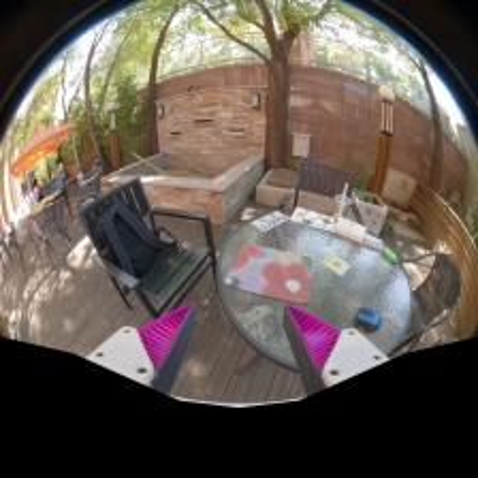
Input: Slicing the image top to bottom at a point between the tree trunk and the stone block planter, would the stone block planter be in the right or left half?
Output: left
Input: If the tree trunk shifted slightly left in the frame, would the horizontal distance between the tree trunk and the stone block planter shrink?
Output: yes
